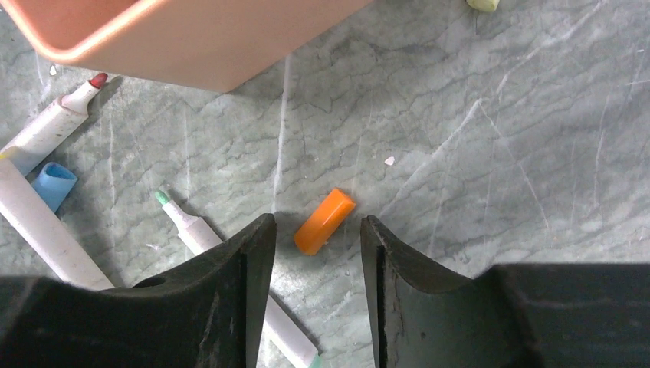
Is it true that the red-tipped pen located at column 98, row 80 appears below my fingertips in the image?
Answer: No.
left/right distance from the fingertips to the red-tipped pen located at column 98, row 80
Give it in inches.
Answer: 3.5 in left, approximately.
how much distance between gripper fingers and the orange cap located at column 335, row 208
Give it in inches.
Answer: Roughly 0.4 in.
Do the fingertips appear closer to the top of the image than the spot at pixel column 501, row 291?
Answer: Yes.
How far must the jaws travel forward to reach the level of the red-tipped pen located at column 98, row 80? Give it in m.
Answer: Around 0.036 m to go.
